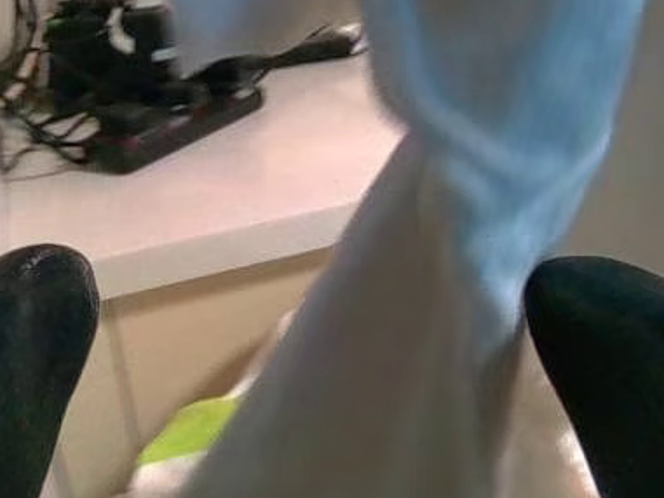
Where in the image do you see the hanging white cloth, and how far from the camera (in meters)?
[441,227], 0.091 meters

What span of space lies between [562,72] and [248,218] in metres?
0.471

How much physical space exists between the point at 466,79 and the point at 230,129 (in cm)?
66.1

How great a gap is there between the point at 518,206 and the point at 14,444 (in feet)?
0.214

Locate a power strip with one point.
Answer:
(171, 122)

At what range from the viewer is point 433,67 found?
8.7cm

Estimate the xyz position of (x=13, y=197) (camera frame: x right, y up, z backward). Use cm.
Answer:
(-26.9, 4.3, -57.0)

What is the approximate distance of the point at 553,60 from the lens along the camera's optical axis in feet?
0.271

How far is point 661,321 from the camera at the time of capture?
8.0cm

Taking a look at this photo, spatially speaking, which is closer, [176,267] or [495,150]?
[495,150]

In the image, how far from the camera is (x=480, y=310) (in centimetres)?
9.5

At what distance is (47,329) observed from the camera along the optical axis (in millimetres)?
80

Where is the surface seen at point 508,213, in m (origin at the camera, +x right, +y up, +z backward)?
(0.022, 0.005, -0.092)

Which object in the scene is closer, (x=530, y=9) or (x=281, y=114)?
(x=530, y=9)

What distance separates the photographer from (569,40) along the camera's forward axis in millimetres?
82

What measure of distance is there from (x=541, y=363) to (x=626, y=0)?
1.81 inches

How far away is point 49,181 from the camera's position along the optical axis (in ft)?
1.962

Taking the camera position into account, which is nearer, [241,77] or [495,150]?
[495,150]

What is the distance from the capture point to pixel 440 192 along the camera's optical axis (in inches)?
3.54
